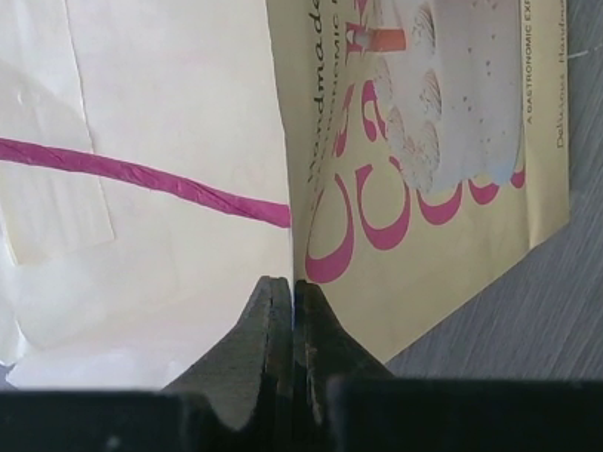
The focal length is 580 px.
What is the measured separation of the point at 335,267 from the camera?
16.1 cm

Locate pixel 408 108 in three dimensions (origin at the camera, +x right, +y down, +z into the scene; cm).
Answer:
(3.5, -3.8, 19.1)

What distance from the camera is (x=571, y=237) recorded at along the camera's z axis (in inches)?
13.88

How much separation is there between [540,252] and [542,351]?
7.1 centimetres

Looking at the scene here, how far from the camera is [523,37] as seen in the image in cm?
25.9

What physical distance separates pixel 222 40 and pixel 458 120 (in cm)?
10.7

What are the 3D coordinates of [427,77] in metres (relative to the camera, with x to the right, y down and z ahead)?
(0.043, -0.051, 0.199)

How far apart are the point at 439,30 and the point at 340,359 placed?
14.9 cm

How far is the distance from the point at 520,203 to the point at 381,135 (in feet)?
0.400

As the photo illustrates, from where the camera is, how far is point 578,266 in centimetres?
35.6

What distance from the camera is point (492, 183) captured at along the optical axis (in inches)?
9.69

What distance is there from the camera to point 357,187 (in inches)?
6.68

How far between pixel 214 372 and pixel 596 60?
1.011 ft

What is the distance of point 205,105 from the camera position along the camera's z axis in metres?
0.261

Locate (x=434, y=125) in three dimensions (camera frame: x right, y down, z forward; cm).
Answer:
(4.7, -3.6, 20.5)

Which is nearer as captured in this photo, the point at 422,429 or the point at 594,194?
the point at 422,429

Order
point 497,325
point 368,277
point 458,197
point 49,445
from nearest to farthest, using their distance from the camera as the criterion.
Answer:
1. point 49,445
2. point 368,277
3. point 458,197
4. point 497,325

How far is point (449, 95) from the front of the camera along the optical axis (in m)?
0.211

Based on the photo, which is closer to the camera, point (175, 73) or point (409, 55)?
point (409, 55)

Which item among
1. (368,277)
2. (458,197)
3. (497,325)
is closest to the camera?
(368,277)

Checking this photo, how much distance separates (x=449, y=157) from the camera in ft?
0.705

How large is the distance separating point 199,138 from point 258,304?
0.160m

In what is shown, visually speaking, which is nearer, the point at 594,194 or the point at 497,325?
the point at 594,194
